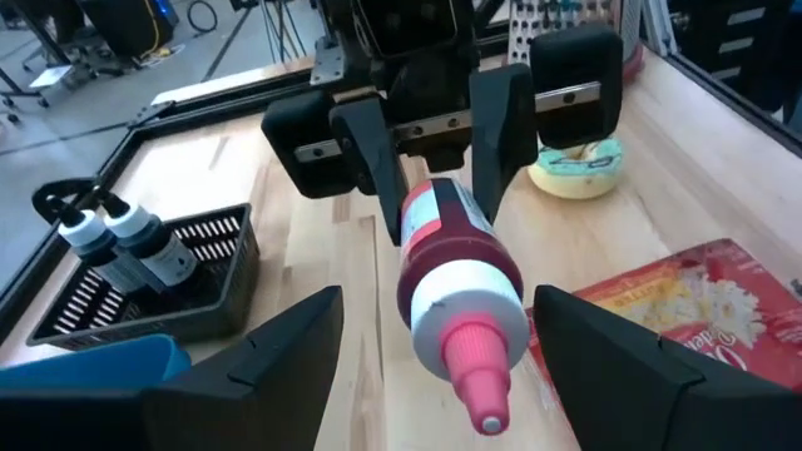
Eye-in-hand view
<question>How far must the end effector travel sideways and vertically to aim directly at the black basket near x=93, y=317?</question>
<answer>Along its own axes, the gripper should go toward the black basket near x=93, y=317 by 11 inches left and 5 inches down.</answer>
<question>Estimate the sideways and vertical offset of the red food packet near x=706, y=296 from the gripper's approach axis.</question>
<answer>The sideways and vertical offset from the gripper's axis to the red food packet near x=706, y=296 is 7 inches right and 3 inches down.</answer>
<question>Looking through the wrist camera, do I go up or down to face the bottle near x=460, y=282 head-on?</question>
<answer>For pointing at the bottle near x=460, y=282, the required shift in the wrist image is up.</answer>
